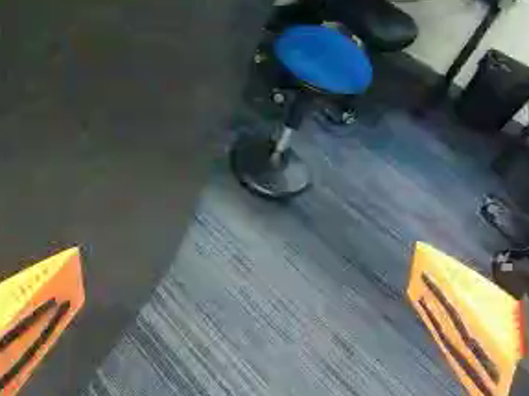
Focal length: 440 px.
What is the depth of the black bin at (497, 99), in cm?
244.0
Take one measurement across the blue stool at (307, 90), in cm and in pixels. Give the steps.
Physical size: about 60.9 cm
Edges: (256, 194), (337, 32)
Size in pixels = sqrt((337 - 256)^2 + (194 - 32)^2) = 181 px
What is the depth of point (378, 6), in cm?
210.2
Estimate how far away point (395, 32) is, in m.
1.95
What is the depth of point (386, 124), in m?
2.33
